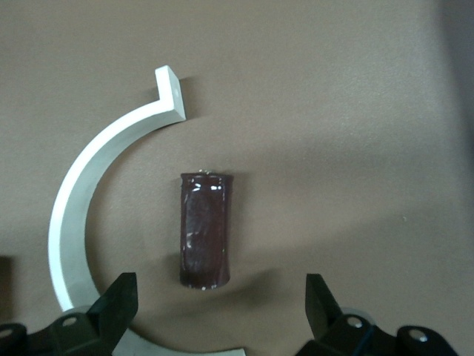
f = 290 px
Q1. If this photo were rotated 90 degrees counterclockwise, would the white bracket end up below or above the capacitor?
A1. below

Q2. If someone meant to list the white bracket and the capacitor from left to right but mistakenly went right to left, which would they name first, the white bracket or the capacitor?
A2. the capacitor

